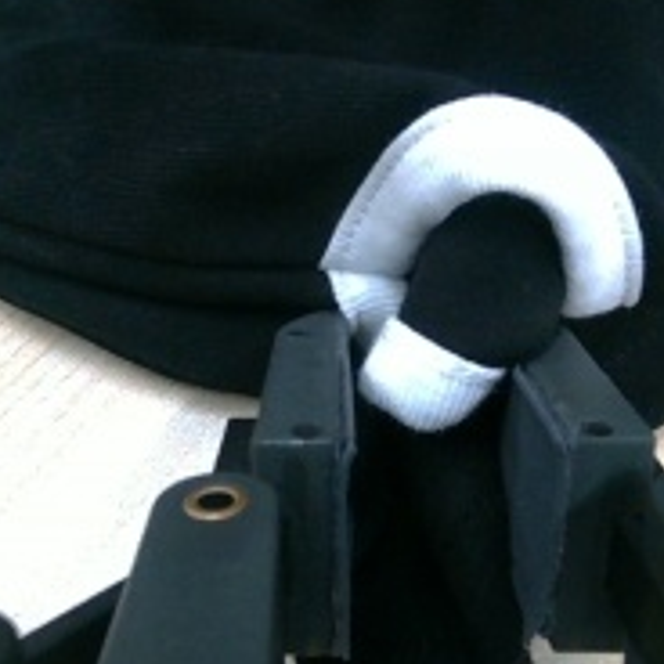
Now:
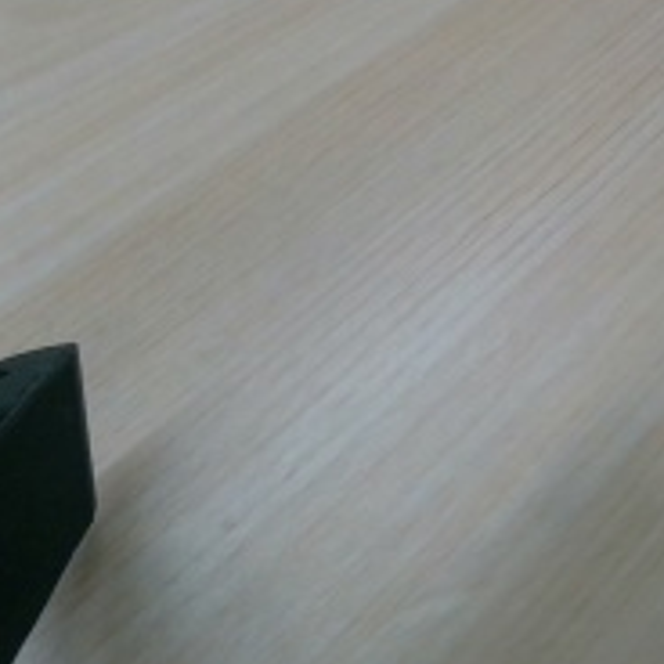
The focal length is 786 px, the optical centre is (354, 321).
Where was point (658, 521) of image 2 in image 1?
hidden
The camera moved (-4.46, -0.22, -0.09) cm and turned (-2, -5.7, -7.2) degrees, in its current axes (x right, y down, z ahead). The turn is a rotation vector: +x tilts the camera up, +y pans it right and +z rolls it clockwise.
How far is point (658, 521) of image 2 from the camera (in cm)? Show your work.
Match in image 1: hidden, so can't triangulate
Depth by eye ≈ 11.6 cm
